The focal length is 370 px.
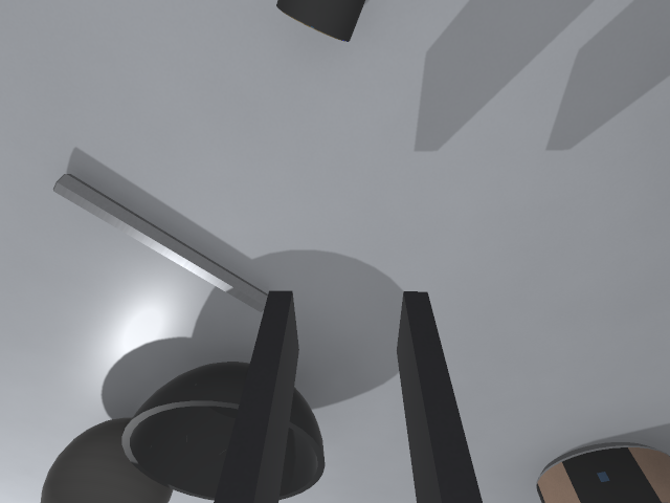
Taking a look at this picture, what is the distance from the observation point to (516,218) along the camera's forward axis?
12.5 cm

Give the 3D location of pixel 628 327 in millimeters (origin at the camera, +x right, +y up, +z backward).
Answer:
(120, -31, -152)

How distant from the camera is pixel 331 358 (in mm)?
168

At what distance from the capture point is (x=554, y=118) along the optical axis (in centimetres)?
10.6

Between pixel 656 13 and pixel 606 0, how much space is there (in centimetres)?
1.3

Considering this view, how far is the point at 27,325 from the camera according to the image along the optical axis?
161mm

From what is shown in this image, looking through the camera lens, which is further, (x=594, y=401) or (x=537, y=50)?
(x=594, y=401)

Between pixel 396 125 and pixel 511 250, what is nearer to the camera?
pixel 396 125

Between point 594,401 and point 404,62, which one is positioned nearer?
point 404,62

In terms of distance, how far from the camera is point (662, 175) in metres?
0.12

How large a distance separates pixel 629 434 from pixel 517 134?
0.19m

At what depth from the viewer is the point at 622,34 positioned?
0.308ft

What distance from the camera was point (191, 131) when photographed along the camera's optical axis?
0.11 meters

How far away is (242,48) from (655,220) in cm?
14.1

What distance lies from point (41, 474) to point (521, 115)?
0.34 m

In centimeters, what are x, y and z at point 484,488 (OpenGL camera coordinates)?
(9.5, -15.1, -23.6)

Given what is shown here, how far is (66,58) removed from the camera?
0.10 meters
